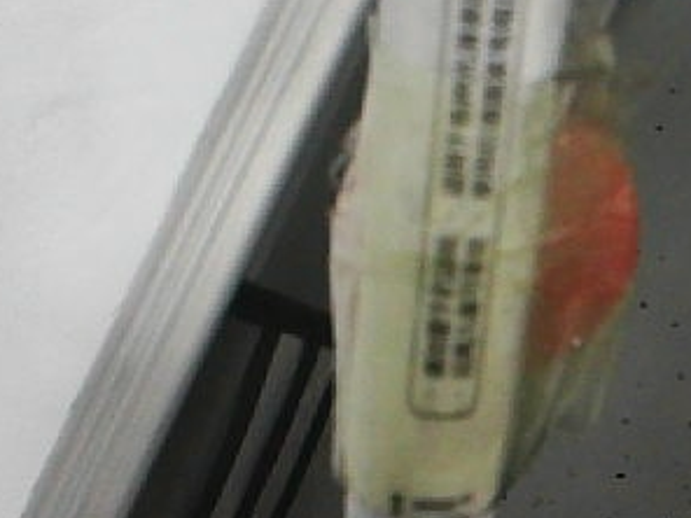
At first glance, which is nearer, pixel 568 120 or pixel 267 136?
pixel 568 120

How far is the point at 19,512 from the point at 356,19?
12.3 centimetres

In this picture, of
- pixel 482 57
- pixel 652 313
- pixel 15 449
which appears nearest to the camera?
pixel 482 57

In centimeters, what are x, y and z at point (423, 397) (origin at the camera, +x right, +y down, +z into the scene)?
(0.7, 1.2, 10.2)

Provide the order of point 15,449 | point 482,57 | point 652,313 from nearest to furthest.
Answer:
1. point 482,57
2. point 15,449
3. point 652,313

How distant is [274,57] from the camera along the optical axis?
0.244m

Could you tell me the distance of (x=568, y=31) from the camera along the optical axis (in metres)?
0.096

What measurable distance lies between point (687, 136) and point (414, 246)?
1009 millimetres

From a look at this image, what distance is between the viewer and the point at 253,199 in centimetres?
24.4

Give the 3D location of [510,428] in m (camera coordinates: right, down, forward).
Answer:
(0.016, 0.016, 0.107)

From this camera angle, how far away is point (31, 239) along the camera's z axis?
0.747 ft

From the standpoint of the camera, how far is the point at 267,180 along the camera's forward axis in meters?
0.245

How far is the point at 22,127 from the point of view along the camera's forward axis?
0.223 meters

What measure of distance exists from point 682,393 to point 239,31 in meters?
0.852

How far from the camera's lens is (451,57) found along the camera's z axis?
91 millimetres

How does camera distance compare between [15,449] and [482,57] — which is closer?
[482,57]

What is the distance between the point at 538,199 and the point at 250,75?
15.2cm

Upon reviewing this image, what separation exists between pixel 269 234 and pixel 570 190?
15.6 centimetres

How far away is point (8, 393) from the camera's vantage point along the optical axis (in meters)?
0.231

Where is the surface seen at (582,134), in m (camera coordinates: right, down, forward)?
(0.021, -0.011, 0.102)

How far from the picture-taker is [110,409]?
238 mm
